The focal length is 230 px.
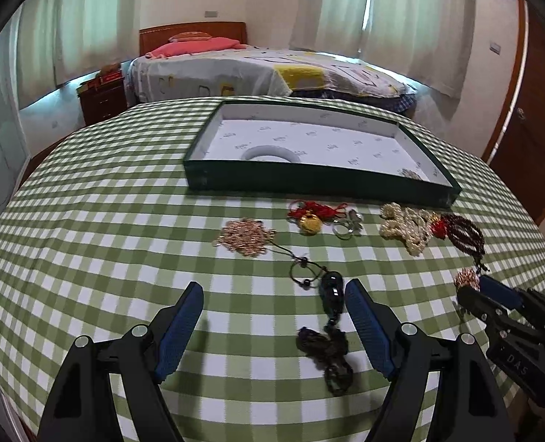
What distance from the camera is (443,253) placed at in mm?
180

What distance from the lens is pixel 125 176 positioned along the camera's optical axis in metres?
0.230

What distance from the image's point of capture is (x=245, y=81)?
2.055 feet

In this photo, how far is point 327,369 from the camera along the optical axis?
108 millimetres

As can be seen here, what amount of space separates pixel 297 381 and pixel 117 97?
2.261 m

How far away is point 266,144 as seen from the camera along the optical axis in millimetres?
292

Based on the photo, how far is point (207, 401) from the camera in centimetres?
9.1

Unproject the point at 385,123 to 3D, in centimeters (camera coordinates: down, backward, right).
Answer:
(-18.4, -35.4, 21.1)

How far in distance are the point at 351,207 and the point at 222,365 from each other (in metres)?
0.180

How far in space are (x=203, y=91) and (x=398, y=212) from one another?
3.016 ft

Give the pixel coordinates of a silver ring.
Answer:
(347, 227)

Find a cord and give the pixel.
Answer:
[332, 293]

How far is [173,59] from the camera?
40.97 inches

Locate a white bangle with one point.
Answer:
[272, 153]

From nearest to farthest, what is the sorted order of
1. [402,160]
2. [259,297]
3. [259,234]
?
[259,297] < [259,234] < [402,160]

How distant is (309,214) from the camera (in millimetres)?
190

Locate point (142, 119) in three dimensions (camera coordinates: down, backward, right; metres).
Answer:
(-0.213, -0.375, -0.270)

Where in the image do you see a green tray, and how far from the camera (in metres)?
(308,181), 0.209 metres

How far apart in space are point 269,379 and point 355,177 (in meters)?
0.184

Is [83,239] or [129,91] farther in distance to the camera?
[129,91]

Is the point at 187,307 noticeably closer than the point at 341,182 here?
Yes
